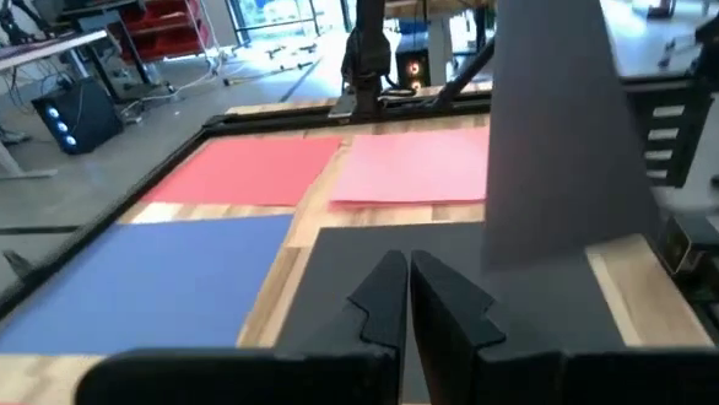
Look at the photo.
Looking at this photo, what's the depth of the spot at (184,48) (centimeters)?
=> Approx. 467.5 cm
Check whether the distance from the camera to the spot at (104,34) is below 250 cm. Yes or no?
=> No
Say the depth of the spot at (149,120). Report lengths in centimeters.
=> Approx. 390.2 cm
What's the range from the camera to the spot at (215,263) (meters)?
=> Approx. 0.507 m
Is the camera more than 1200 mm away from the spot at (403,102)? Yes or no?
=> No
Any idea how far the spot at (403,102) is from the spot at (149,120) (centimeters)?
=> Approx. 380.0 cm
